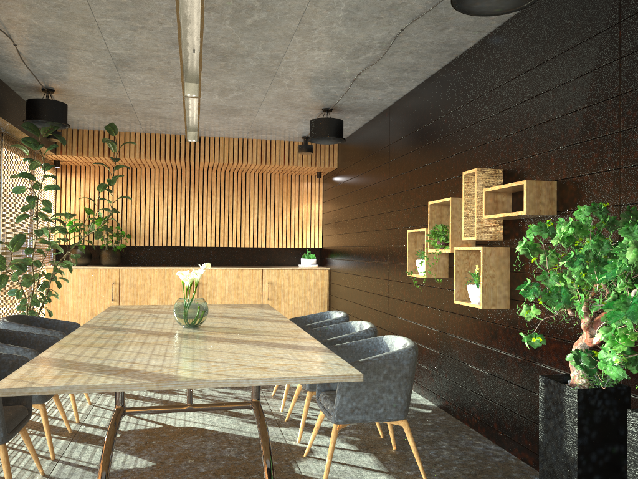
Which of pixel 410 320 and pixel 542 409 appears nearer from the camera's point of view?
pixel 542 409

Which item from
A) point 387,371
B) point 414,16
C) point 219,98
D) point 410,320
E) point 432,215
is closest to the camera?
point 387,371

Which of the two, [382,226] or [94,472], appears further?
[382,226]

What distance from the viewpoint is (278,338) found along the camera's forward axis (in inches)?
163

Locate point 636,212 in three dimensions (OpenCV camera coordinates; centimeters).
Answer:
(141, -12, 245)

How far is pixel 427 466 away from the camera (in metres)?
4.10

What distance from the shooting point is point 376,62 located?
17.9 feet

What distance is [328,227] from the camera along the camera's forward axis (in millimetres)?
10418

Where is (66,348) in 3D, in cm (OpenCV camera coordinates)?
(-166, 71, 362)

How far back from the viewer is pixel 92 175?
393 inches

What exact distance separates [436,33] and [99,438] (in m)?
4.49

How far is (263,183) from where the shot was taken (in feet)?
35.0

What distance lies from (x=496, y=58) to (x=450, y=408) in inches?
129

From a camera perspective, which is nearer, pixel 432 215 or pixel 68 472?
pixel 68 472

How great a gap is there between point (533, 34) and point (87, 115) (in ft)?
20.5

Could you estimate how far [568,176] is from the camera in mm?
3746

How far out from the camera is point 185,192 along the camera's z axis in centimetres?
1053

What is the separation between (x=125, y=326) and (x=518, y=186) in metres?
3.34

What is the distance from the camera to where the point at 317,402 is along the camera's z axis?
4.19 m

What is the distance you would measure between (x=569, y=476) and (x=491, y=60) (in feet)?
10.9

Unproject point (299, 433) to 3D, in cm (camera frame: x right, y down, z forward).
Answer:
(-16, 160, 458)

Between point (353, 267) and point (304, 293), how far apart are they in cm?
173

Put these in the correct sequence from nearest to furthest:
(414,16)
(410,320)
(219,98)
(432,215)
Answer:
1. (414,16)
2. (432,215)
3. (410,320)
4. (219,98)
